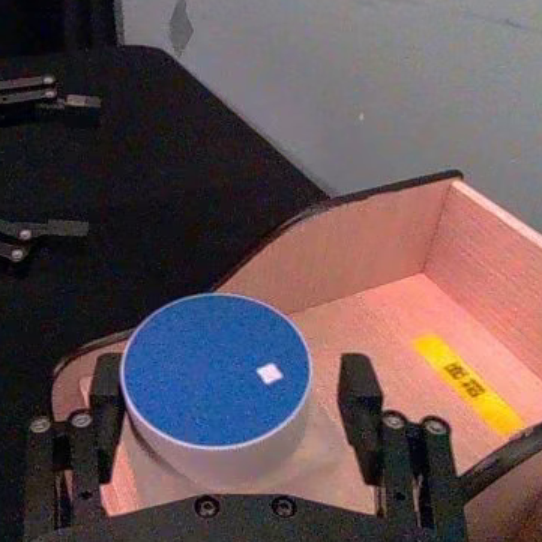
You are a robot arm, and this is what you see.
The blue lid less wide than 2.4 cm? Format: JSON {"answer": false}
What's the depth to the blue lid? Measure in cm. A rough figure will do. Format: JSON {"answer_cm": 15}
